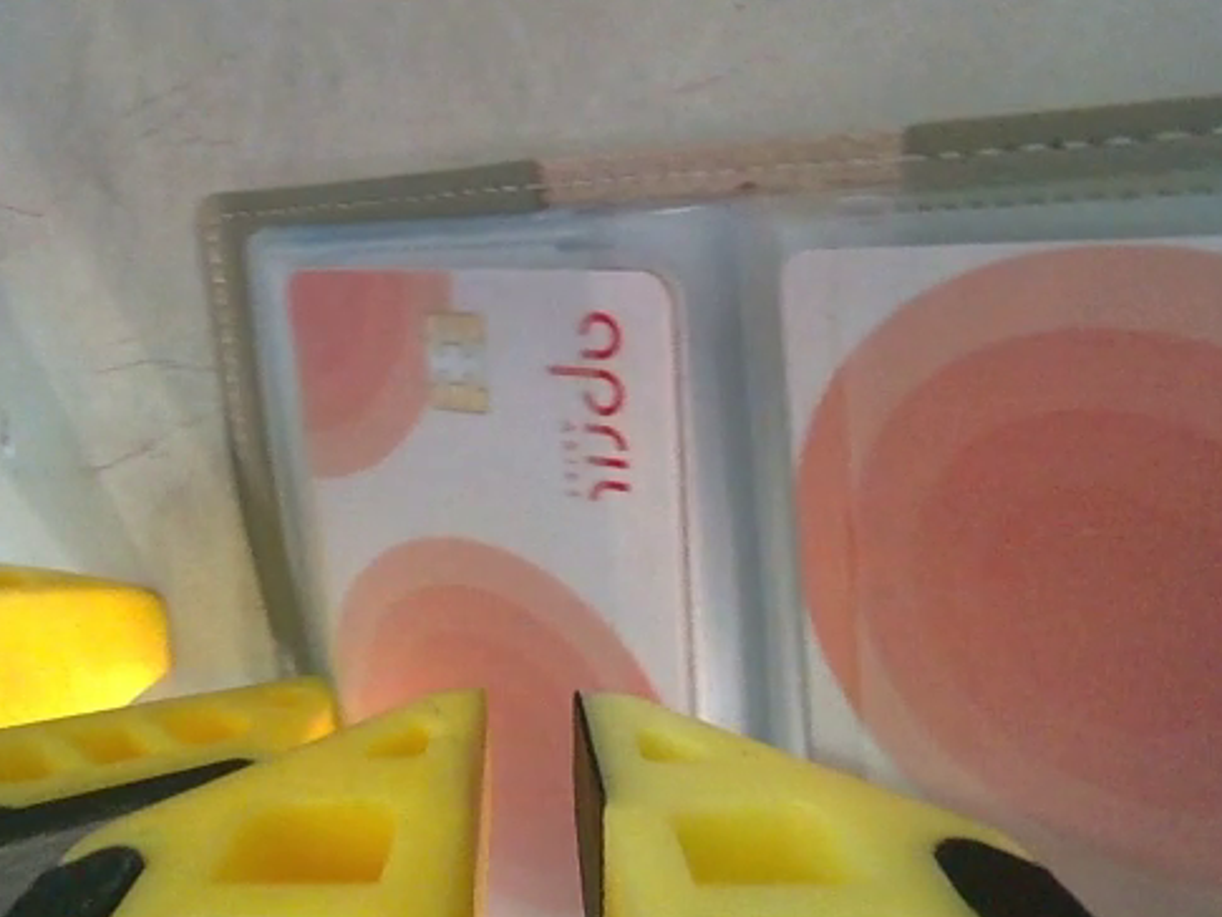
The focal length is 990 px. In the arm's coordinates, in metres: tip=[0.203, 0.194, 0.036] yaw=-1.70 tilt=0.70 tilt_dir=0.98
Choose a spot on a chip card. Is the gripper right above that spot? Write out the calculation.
Chip card: at (479, 492)
Where the gripper would land: (630, 671)
Error right in the picture ~ -0.018 m
Error up in the picture ~ 0.017 m
Picture right, in the arm's axes = (cos(yaw), sin(yaw)) = (cos(-1.70), sin(-1.70)) = (-0.129, -0.992)
Picture up, in the arm's axes = (-sin(yaw), cos(yaw)) = (0.992, -0.129)
Move = error right * picture right + error up * picture up = -0.018 * (-0.129, -0.992) + 0.017 * (0.992, -0.129) = (0.019, 0.016) m
Goal = tip + move = (0.203, 0.194) + (0.019, 0.016) = (0.222, 0.210) m
Length of the move = sqrt(0.019**2 + 0.016**2) = 0.025 m
Lined up (within 0.02 m)? 0.025 >= 0.02, so no
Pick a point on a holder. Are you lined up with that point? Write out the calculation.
Holder: at (379, 192)
Where the gripper would land: (630, 671)
Error right in the picture ~ -0.044 m
Error up in the picture ~ 0.052 m
Picture right, in the arm's axes = (cos(yaw), sin(yaw)) = (cos(-1.70), sin(-1.70)) = (-0.129, -0.992)
Picture up, in the arm's axes = (-sin(yaw), cos(yaw)) = (0.992, -0.129)
Move = error right * picture right + error up * picture up = -0.044 * (-0.129, -0.992) + 0.052 * (0.992, -0.129) = (0.057, 0.037) m
Goal = tip + move = (0.203, 0.194) + (0.057, 0.037) = (0.260, 0.231) m
Length of the move = sqrt(0.057**2 + 0.037**2) = 0.068 m
Lined up (within 0.02 m)? 0.068 >= 0.02, so no
